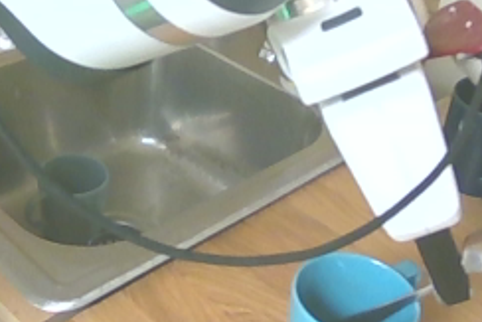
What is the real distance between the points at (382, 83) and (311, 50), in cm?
3.8
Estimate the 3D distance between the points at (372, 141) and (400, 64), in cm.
3.8
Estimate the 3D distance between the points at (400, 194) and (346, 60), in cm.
6.9
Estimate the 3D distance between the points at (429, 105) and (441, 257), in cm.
14.5
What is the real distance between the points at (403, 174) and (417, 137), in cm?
1.9
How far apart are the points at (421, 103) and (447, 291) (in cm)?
17.1
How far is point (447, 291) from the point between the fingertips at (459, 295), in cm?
1.5
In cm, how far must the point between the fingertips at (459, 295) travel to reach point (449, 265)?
3.1
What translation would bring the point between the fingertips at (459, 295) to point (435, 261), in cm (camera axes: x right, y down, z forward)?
-2.2, -2.3, -1.9
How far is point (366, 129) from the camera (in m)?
0.367
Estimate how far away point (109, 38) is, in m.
0.383
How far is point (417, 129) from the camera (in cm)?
36.0
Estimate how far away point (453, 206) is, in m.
0.369
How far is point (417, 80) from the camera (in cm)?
36.1
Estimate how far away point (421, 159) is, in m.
0.363
